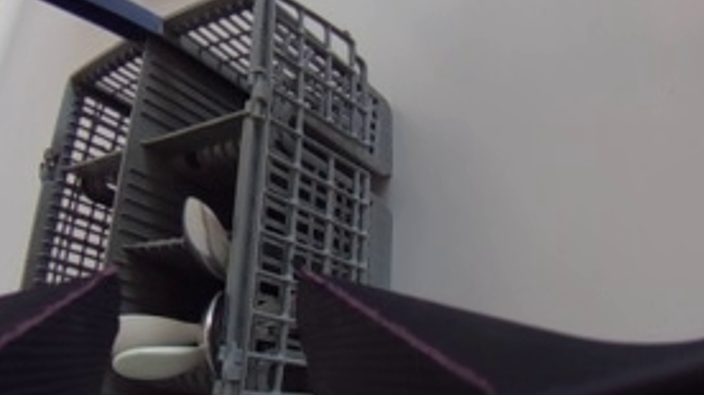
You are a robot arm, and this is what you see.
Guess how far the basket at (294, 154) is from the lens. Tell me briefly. 223 mm from the camera.
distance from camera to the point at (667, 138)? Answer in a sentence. It's about 235 mm away.
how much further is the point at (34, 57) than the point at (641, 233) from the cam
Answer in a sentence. It's 400 mm farther away.
